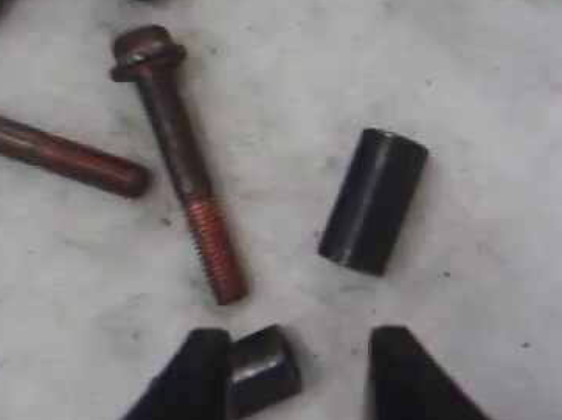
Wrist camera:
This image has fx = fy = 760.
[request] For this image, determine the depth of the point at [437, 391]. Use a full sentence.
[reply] From the viewpoint of this photo, the point at [437, 391] is 9.5 cm away.
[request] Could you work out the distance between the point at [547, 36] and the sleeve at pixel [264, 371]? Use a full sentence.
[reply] In the real scene, the point at [547, 36] and the sleeve at pixel [264, 371] are separated by 11.1 cm, point to point.
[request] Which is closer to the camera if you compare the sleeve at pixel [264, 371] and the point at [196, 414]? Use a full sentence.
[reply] Checking the sleeve at pixel [264, 371] against the point at [196, 414], the one with less depth is the point at [196, 414].
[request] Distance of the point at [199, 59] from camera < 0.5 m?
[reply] Yes
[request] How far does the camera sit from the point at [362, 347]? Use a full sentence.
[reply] In this image, the depth of the point at [362, 347] is roughly 19.4 cm.
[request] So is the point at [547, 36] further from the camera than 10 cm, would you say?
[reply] Yes
